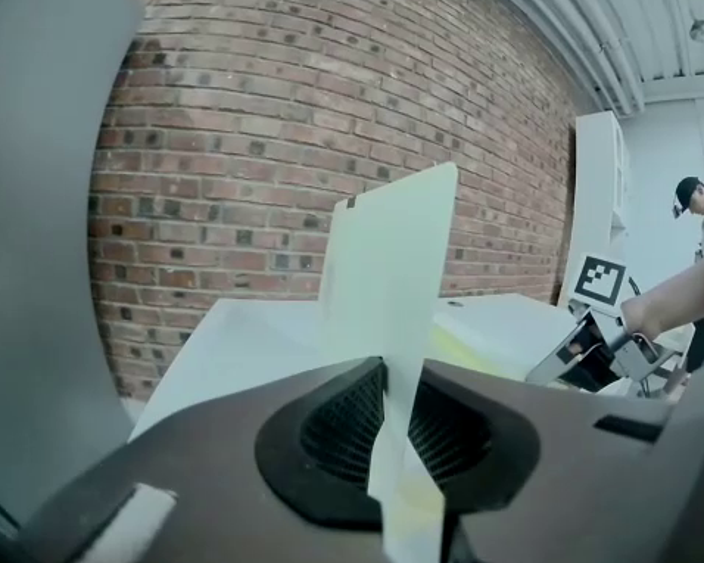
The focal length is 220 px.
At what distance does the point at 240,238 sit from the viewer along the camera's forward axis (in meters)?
0.563

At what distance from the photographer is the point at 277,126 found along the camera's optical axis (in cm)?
50.1

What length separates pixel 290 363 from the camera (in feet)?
1.240

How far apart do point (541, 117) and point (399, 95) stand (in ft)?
3.116

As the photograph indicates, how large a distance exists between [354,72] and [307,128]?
24.1 centimetres

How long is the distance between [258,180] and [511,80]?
4.039ft

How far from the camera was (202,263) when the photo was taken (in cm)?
55.1

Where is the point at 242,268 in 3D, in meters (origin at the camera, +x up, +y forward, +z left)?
(0.028, 0.585, 0.296)

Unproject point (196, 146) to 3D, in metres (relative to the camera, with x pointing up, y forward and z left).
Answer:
(0.325, 0.461, 0.412)

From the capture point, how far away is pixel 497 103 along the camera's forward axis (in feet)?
2.148

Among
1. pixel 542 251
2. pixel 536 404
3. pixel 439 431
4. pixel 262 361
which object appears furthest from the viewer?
pixel 542 251

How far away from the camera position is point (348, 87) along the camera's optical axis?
51.0 centimetres

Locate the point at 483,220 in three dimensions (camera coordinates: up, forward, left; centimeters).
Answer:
(24.3, 78.8, -53.7)

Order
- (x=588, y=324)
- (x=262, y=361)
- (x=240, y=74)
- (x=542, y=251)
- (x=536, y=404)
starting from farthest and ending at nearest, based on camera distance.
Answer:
1. (x=542, y=251)
2. (x=240, y=74)
3. (x=262, y=361)
4. (x=588, y=324)
5. (x=536, y=404)

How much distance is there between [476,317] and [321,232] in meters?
0.533

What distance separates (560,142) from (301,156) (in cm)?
153.1

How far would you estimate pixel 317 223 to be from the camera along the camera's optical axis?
610 millimetres

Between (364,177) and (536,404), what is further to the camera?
(364,177)

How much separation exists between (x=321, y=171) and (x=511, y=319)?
2.438 feet

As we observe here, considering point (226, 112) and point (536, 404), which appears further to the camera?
point (226, 112)

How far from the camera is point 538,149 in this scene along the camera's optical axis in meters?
0.793

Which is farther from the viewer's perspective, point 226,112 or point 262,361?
point 226,112

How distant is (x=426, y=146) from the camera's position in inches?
24.82
